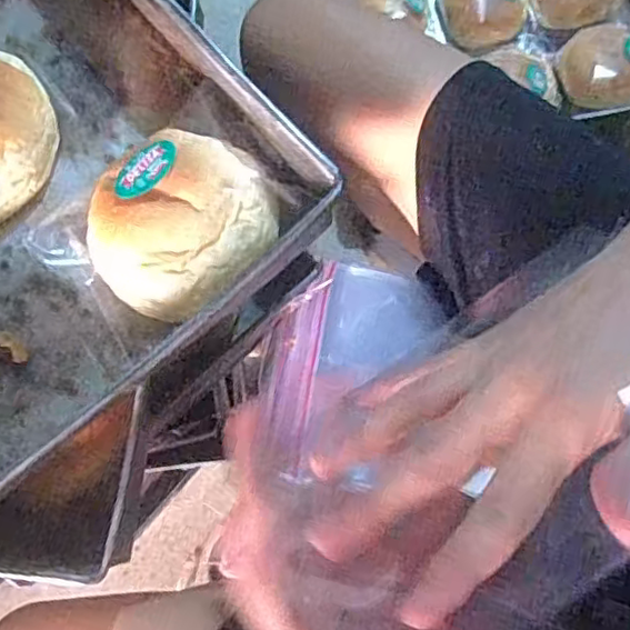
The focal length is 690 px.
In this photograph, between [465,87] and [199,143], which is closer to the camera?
[199,143]

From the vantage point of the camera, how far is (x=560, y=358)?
260 mm

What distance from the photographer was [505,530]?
9.14 inches

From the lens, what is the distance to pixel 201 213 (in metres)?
0.37

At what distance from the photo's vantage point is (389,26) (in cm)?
49.3

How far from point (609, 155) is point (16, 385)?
0.40 meters

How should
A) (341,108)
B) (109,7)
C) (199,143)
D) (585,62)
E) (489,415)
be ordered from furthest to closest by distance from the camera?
(585,62)
(341,108)
(109,7)
(199,143)
(489,415)

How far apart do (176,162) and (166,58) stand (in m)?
0.10

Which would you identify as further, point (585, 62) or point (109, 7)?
point (585, 62)

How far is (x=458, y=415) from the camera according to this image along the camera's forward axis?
26.4 cm

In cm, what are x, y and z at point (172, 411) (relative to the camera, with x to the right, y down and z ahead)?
(-10.2, 6.9, 49.1)

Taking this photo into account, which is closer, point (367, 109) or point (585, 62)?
point (367, 109)

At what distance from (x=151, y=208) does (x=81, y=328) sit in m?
0.09

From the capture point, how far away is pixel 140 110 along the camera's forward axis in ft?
1.41

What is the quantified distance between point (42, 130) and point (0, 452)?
0.19 metres

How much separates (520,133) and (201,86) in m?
0.21

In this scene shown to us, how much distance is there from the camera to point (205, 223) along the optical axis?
0.37 m

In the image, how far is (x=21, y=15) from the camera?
0.44 m

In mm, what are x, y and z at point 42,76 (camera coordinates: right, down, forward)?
(-174, -153, 430)

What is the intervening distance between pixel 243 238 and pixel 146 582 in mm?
585

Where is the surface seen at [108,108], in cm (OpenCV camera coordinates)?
(-13.1, -13.1, 42.7)

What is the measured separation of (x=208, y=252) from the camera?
14.61 inches

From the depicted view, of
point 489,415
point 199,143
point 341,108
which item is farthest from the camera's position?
point 341,108
